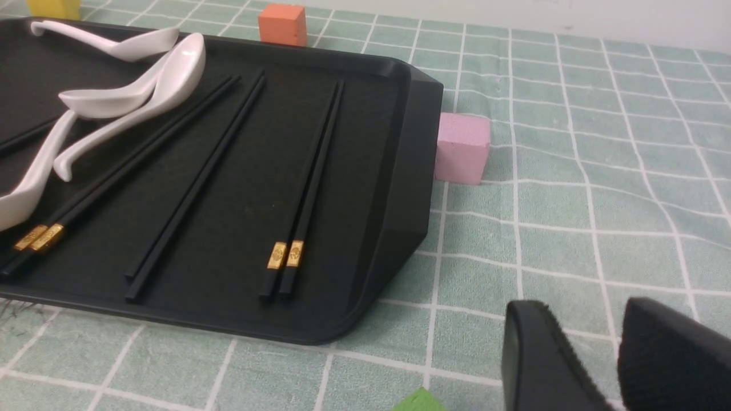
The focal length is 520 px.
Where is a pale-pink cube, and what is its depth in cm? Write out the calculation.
Position in the image: (462, 148)
Edges: (460, 183), (466, 114)
Span in pixels = √((466 - 460)² + (183 - 114)²) = 69 px
Actual span ≈ 5.0 cm
Distance = focal length × actual span / span in pixels = 520 × 5.0 / 69 = 37.7 cm
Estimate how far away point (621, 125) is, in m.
0.449
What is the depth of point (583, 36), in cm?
59.1
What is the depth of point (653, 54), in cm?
55.6
